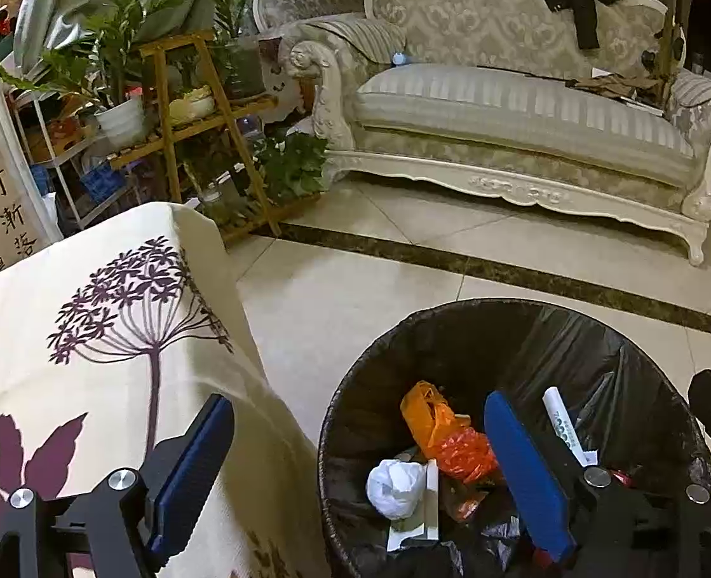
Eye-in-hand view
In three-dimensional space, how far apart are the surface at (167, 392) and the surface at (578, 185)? about 1.433 meters
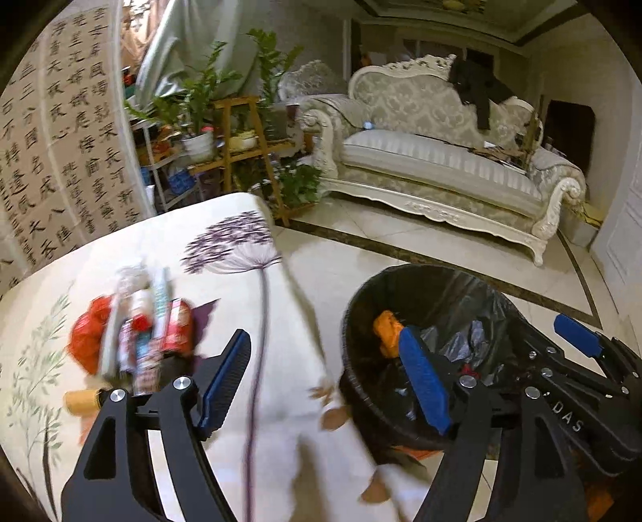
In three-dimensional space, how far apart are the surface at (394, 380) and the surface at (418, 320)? about 0.129 meters
